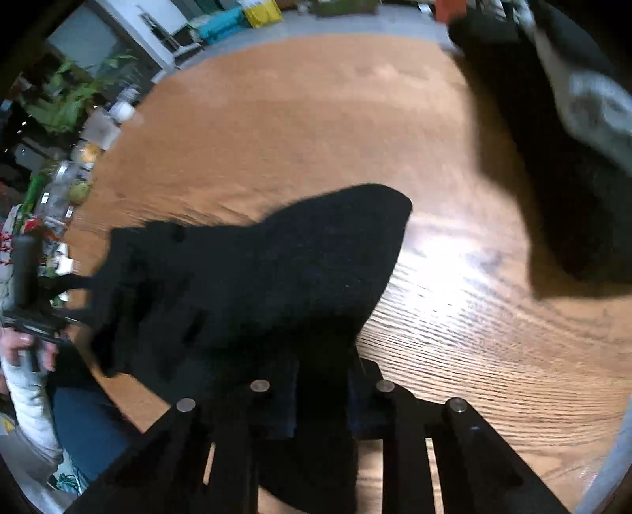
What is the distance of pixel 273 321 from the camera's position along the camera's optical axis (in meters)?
0.19

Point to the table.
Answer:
[474,316]

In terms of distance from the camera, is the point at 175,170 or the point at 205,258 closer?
the point at 205,258

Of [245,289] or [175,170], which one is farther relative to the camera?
[175,170]

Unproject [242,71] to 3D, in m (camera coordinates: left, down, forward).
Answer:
(0.134, -0.378, 0.325)

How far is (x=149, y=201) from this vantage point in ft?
0.96

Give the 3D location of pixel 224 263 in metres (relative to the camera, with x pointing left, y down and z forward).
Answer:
(0.081, -0.009, 0.210)

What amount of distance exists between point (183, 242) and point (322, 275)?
0.15 m

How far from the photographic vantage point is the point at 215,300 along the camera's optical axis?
0.20 metres

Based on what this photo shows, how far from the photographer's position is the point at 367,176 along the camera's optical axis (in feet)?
0.71

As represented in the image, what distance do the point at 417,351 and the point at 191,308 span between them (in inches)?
8.08

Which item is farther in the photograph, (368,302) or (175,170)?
(175,170)

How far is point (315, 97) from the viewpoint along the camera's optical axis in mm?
258

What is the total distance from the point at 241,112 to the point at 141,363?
0.35m

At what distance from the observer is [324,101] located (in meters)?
0.25

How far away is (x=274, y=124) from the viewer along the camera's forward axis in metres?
0.26

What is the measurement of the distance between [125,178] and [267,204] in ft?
1.18

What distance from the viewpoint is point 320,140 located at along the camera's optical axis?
0.781 ft
